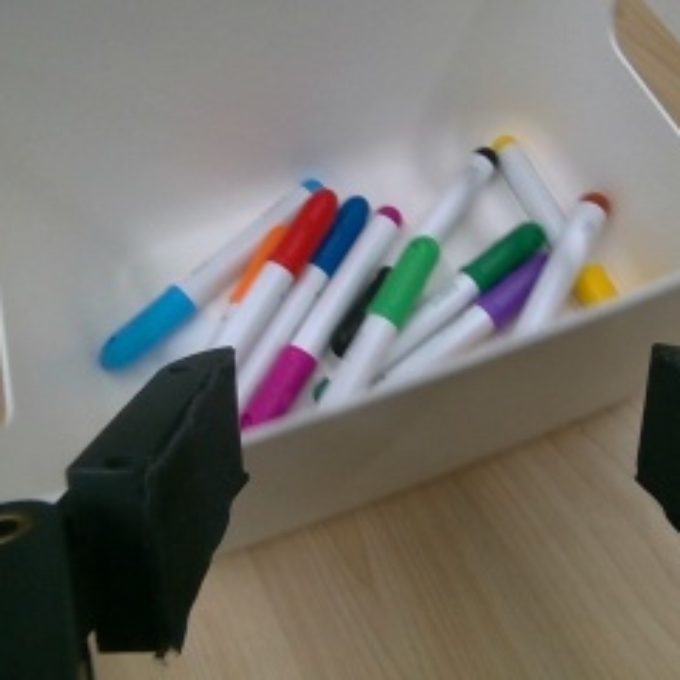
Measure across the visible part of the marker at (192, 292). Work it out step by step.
Real span: about 13.6 cm
Opposite edges: (103, 367), (320, 185)
Span in the image = sqrt((320 - 103)^2 + (367 - 185)^2) = 283 px
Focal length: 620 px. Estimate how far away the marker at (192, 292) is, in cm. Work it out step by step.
Distance = focal length * real span / span in the image = 620 * 13.6 / 283 = 29.8 cm
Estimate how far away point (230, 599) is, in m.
0.249
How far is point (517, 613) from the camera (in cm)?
24.2
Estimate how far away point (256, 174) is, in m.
0.309
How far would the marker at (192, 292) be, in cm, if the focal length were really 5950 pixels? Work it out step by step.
Distance = focal length * real span / span in the image = 5950 * 13.6 / 283 = 285.9 cm
